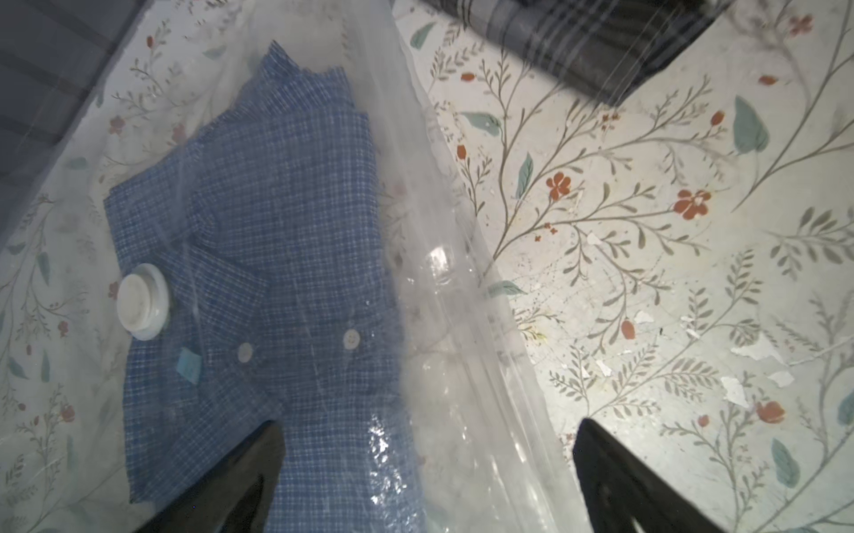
Input: displacement to the blue checked garment seen at 250,215, fingertip origin, gripper axes
a) right: 13.1 centimetres; up: 1.8 centimetres; forward: 15.3 centimetres b) left: 13.1 centimetres; up: 1.8 centimetres; forward: 15.3 centimetres
Output: b) left: 13.1 centimetres; up: 1.8 centimetres; forward: 15.3 centimetres
